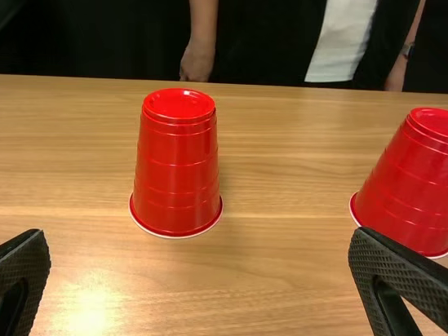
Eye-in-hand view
How long is the red plastic cup located at x=175, y=203 in actual size? (in meters) Use a full sentence.
=> The actual length of the red plastic cup located at x=175, y=203 is close to 0.135 meters.
